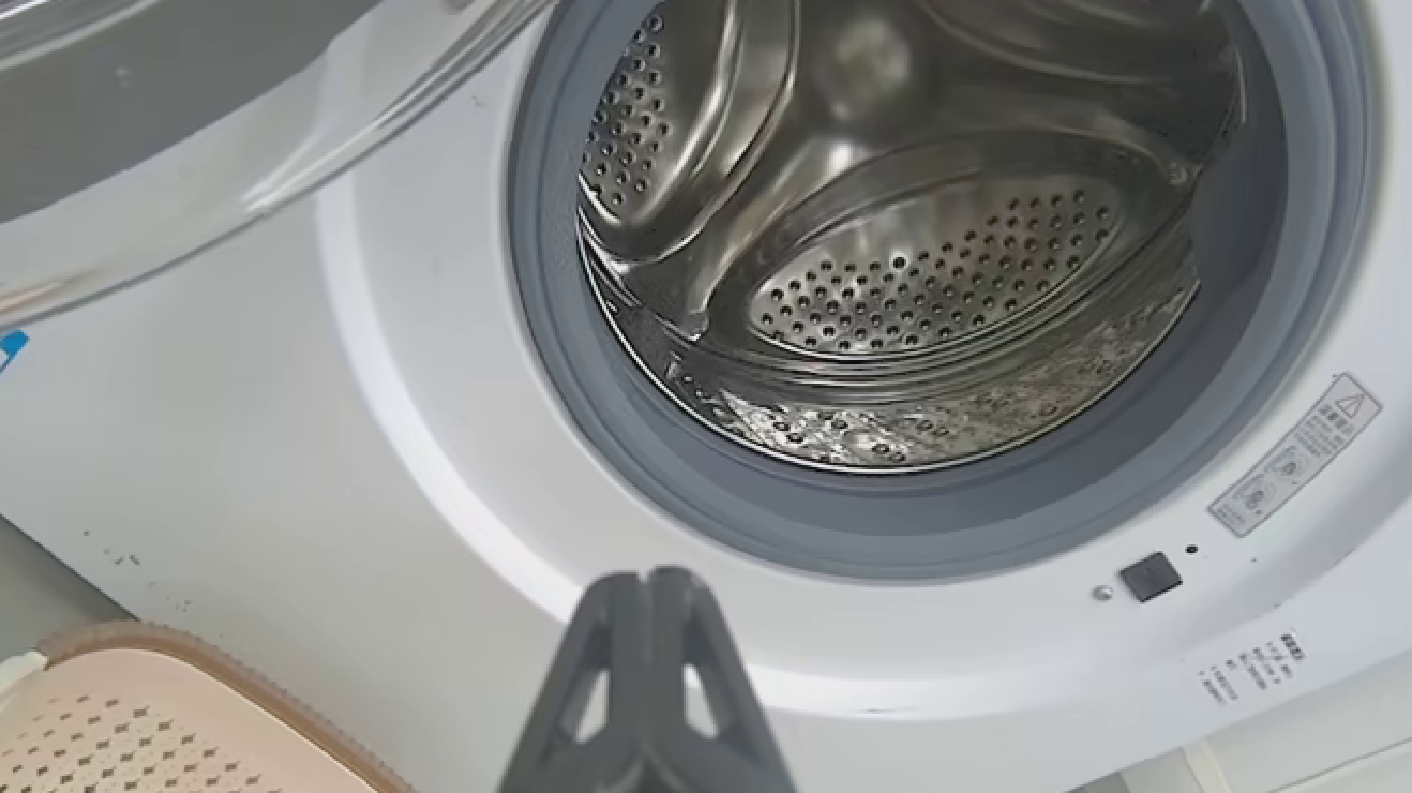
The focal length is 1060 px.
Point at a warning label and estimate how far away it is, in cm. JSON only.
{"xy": [1346, 406], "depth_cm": 44.7}
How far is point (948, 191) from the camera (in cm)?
76.4
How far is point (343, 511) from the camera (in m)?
0.533
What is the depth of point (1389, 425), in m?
0.449
